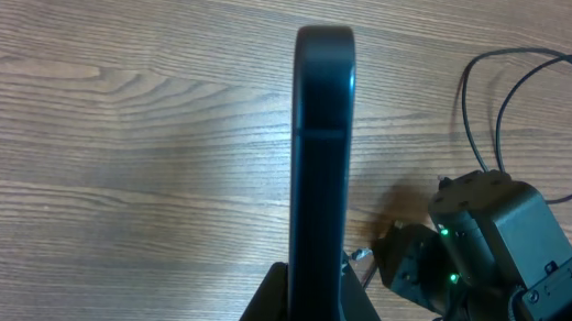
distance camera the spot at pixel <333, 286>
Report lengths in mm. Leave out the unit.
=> 68
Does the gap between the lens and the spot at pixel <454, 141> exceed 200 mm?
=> yep
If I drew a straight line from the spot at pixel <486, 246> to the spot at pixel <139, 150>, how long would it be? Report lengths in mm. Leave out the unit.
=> 324
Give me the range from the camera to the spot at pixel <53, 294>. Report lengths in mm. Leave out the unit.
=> 360
